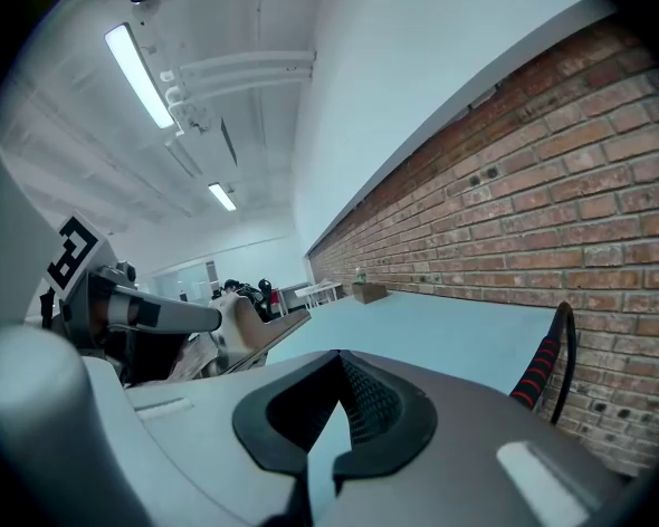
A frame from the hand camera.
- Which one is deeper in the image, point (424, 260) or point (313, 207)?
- Point (313, 207)
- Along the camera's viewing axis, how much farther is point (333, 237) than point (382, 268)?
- 92.1 cm
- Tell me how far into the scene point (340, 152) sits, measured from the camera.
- 103.4 cm
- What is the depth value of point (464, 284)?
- 56.0 cm
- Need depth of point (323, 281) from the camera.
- 264.3 cm
